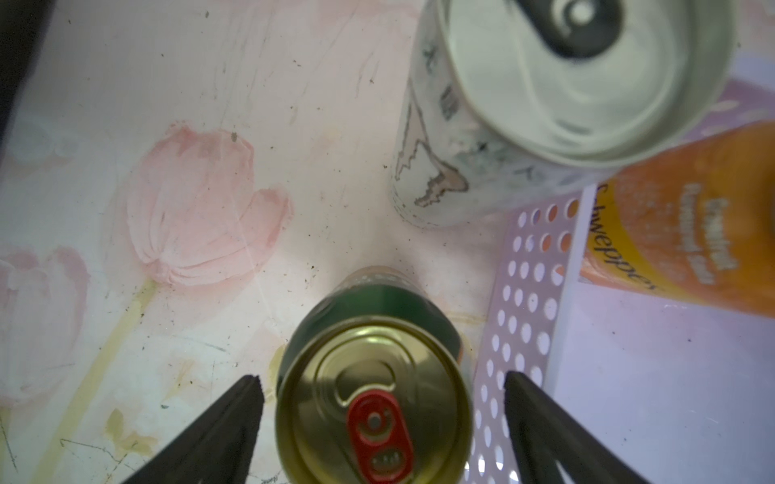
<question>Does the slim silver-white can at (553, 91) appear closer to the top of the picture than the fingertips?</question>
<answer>Yes</answer>
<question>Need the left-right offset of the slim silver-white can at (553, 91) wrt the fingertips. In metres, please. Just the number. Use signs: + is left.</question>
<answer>-0.031</answer>
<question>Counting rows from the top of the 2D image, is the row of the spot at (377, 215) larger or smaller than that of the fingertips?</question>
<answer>Smaller</answer>
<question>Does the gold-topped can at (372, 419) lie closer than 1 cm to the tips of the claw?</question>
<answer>No</answer>
